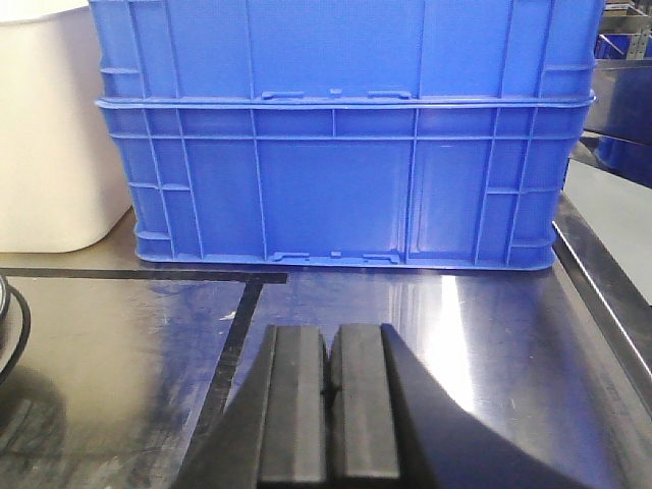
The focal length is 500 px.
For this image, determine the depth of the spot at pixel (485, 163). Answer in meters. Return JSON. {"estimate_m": 0.436}
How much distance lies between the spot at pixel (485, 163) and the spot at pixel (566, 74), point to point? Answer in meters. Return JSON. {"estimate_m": 0.091}
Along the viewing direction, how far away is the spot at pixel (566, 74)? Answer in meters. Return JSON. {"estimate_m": 0.398}
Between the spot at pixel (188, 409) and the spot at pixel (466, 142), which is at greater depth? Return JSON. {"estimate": "spot at pixel (466, 142)"}
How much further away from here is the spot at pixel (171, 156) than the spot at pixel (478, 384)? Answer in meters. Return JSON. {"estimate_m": 0.098}
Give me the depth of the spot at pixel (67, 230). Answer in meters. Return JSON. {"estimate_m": 0.517}
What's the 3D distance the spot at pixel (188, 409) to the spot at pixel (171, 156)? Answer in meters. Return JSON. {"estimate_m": 0.221}
